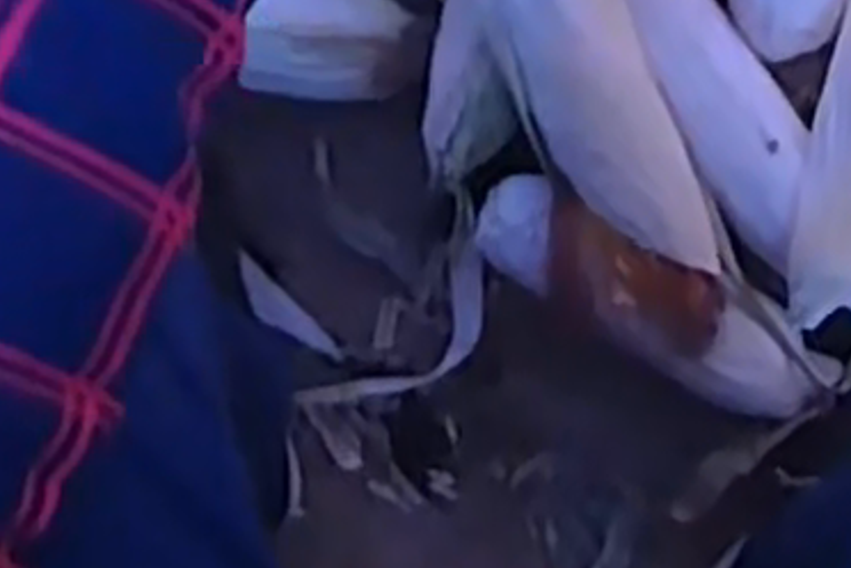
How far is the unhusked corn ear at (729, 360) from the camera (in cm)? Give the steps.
Endpoints: (487, 195), (819, 402)
True size ≈ 17.8 cm
Apparent size = √((819 - 487)² + (402 - 195)²) = 391 px
Focal length ≈ 1580 px
Distance = focal length × true size / apparent size = 1580 × 17.8 / 391 = 71.9 cm
